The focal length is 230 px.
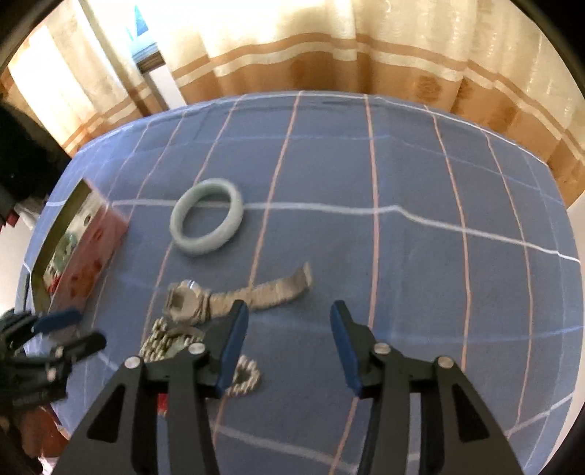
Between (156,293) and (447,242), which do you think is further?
(156,293)

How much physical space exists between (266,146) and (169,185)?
12.0cm

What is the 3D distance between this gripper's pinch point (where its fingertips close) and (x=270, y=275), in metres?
0.040

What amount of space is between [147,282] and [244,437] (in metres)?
0.157

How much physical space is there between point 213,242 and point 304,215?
76 millimetres

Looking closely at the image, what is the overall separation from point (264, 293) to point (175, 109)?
0.362 meters

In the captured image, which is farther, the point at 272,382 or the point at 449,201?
the point at 449,201

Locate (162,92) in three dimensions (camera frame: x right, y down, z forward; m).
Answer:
(-0.492, -0.624, 0.629)

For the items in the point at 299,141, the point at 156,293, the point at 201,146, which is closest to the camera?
the point at 156,293

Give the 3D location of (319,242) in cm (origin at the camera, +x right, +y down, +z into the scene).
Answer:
(2.5, -0.5, 16.5)

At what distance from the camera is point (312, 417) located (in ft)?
0.378

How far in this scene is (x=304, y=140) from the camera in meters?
0.213

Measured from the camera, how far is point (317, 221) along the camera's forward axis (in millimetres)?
172

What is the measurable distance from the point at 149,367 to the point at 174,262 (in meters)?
0.130

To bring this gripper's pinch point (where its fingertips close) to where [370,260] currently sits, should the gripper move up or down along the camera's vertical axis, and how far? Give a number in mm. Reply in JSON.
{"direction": "up", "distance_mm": 29}

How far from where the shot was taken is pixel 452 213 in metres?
0.154

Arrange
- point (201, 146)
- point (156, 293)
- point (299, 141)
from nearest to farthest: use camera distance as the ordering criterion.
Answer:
point (156, 293), point (299, 141), point (201, 146)

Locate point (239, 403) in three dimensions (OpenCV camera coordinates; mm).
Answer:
(-33, 108, 127)

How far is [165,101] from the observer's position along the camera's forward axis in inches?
26.49

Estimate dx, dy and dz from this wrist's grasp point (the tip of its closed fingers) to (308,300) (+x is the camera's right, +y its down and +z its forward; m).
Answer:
(0.014, -0.002, 0.020)

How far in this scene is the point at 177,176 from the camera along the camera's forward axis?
228mm

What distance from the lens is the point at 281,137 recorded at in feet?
0.724

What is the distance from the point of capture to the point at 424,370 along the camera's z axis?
0.065 m

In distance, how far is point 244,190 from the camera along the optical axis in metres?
0.200

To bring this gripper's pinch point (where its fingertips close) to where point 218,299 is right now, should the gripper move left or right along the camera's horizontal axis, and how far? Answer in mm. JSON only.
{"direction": "left", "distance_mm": 52}

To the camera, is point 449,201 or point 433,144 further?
point 433,144

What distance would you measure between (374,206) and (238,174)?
0.132m
